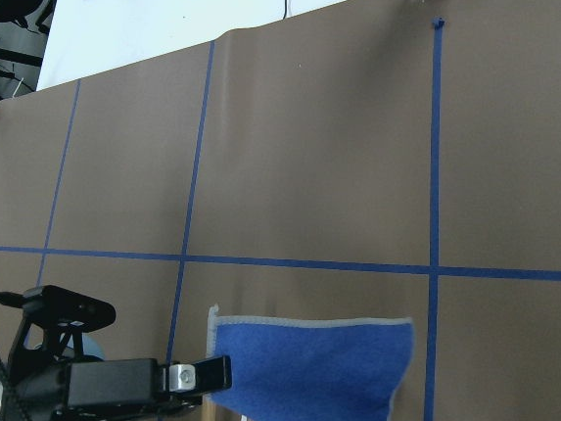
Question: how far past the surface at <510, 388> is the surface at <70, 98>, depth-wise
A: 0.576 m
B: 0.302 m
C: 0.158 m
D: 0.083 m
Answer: A

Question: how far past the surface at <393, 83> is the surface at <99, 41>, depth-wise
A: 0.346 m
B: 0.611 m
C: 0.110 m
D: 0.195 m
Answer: B

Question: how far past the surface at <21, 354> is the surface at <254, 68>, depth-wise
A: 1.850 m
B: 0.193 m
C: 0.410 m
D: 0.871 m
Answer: C

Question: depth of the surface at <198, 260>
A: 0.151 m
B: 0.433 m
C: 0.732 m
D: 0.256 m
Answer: C

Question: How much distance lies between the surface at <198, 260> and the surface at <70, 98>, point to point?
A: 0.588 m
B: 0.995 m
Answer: A

